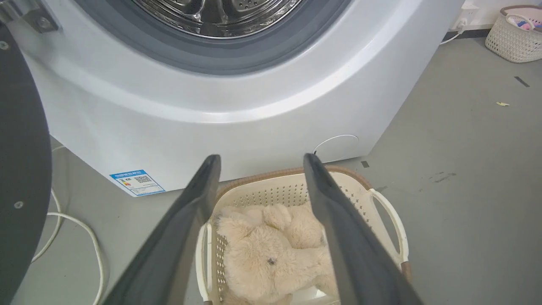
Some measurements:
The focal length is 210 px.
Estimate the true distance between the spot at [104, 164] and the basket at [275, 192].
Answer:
About 13.0 inches.
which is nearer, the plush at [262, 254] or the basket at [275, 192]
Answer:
The plush is nearer.
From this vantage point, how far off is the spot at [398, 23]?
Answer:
Estimated at 10.5 inches.
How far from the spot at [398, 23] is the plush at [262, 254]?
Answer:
I'd say 14.6 inches.
